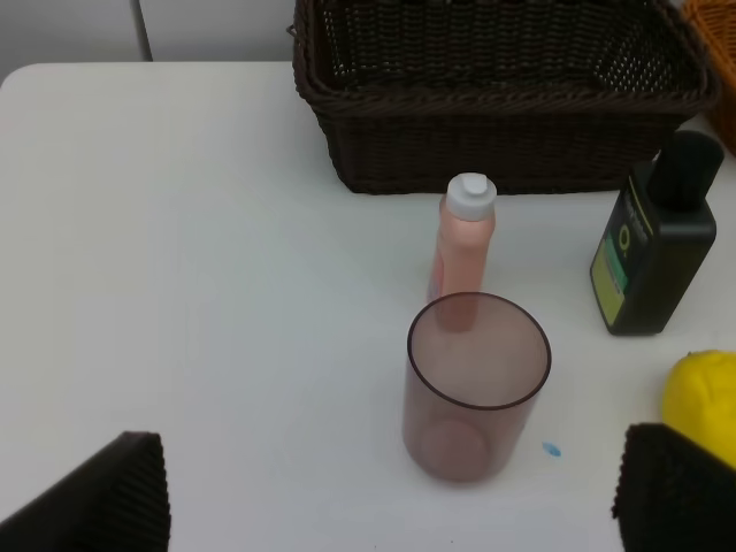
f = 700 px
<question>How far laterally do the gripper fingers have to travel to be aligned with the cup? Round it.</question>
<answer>Best guess: 2 in right.</answer>
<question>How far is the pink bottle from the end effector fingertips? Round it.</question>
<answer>About 11 in.</answer>
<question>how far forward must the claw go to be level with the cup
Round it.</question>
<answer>9 in or so.</answer>
